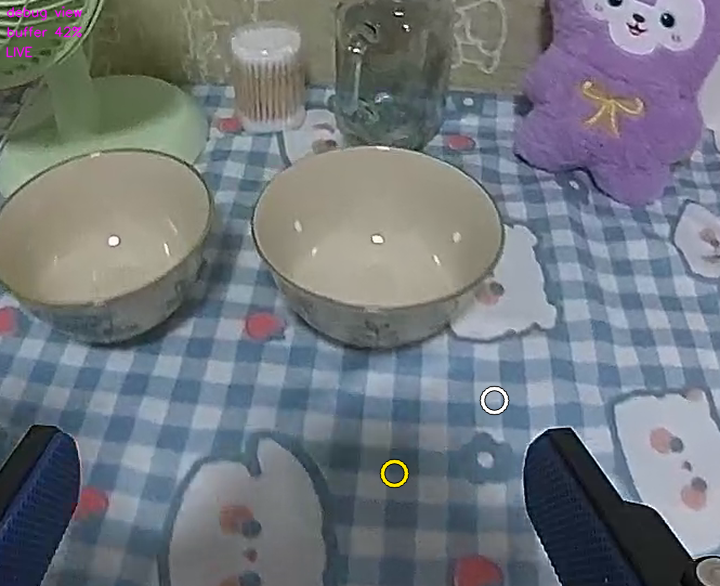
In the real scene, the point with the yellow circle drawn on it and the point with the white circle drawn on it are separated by 7.0 cm, point to point.
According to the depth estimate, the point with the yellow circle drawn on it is 31.6 cm from the camera.
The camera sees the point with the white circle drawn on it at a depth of 34.7 cm.
